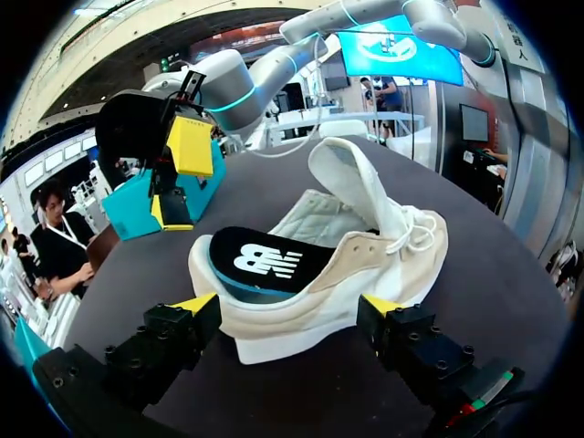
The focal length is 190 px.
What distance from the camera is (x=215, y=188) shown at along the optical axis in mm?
558

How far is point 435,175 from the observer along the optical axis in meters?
0.410

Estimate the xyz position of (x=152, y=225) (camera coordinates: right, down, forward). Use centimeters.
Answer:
(-35.1, 0.6, 40.3)

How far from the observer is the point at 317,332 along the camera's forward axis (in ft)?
0.471

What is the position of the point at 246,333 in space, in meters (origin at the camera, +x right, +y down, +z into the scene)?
(-0.033, 0.082, 0.125)

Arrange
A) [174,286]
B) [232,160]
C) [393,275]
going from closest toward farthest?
[393,275]
[174,286]
[232,160]

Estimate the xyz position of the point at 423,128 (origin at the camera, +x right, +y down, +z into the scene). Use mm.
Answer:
(1720, -1226, 1826)

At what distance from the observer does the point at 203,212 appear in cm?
44.2

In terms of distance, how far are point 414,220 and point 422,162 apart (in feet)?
6.473

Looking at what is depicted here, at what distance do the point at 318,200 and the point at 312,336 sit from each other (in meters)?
0.120

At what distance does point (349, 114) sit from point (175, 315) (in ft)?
7.939

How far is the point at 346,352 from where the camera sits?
14.7 centimetres

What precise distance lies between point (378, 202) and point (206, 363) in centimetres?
22.0

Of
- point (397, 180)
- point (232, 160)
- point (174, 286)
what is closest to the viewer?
point (174, 286)

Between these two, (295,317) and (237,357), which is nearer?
(295,317)

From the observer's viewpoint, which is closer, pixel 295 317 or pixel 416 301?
pixel 295 317

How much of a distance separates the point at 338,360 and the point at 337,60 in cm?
650.9

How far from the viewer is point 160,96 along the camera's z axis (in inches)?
4.76

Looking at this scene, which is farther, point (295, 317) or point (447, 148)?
point (447, 148)

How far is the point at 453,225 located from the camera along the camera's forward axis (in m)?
0.248

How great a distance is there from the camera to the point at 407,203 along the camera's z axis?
327mm

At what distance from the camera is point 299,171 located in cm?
56.6

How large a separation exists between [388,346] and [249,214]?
1.191 ft
